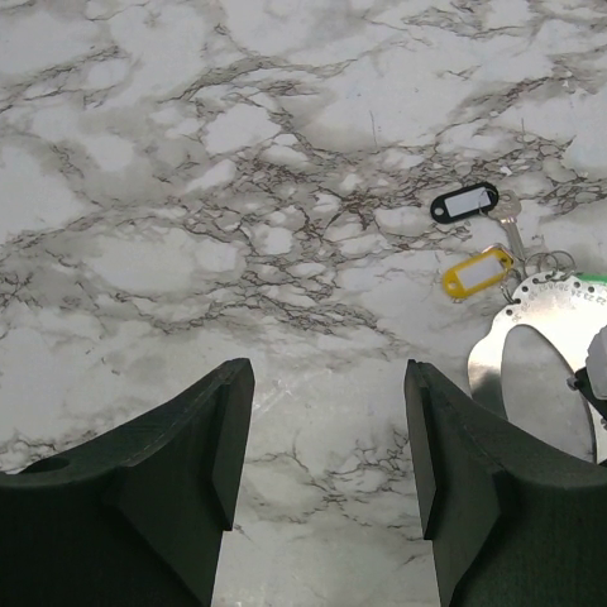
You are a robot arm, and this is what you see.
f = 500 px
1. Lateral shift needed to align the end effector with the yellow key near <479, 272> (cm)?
Right by 9.4 centimetres
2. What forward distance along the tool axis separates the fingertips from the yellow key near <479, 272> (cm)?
15.3 centimetres
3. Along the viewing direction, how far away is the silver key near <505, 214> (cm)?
34.7 centimetres
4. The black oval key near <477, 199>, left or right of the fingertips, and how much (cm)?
Right by 9.6 centimetres
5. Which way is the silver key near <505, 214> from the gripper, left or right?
Right
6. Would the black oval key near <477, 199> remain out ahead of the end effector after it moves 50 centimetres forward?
Nope
